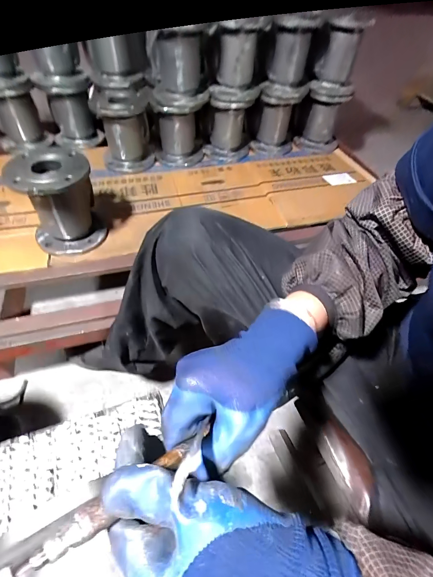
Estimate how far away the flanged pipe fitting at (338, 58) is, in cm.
93.9
